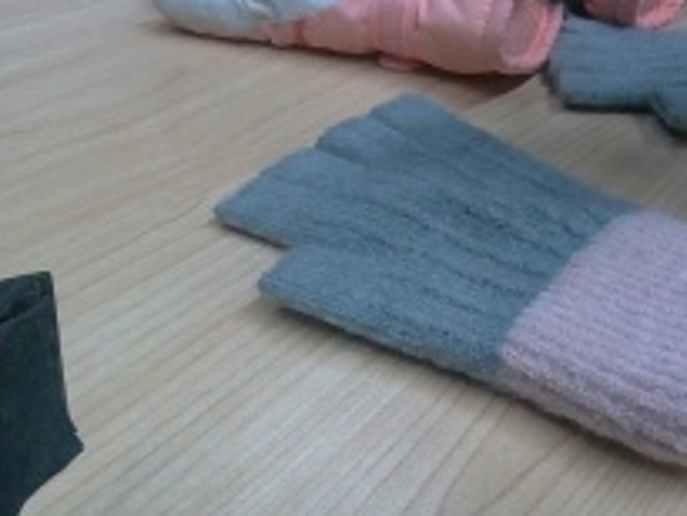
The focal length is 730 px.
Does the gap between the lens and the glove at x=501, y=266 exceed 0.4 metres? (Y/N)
N
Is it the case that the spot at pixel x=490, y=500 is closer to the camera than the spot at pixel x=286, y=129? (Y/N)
Y
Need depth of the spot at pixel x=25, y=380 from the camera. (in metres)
0.081 metres
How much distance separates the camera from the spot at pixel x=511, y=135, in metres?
0.279 metres
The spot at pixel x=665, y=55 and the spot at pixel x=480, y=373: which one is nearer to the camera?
the spot at pixel x=480, y=373
